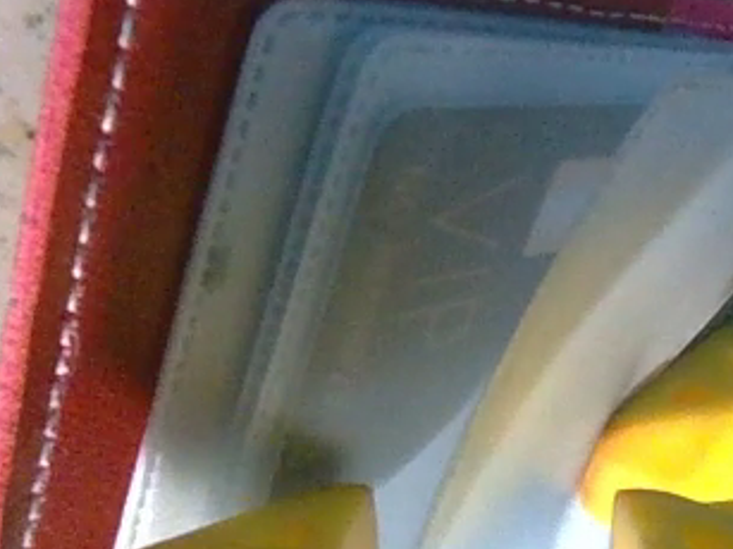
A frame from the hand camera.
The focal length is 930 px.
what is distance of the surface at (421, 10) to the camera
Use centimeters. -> 6.9 centimeters
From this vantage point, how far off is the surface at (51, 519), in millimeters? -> 81 millimeters
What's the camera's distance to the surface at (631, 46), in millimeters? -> 83 millimeters
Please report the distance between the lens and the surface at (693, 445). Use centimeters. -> 12.5 centimeters
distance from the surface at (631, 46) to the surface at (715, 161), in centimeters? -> 2.8 centimeters
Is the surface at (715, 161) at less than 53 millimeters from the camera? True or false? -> false
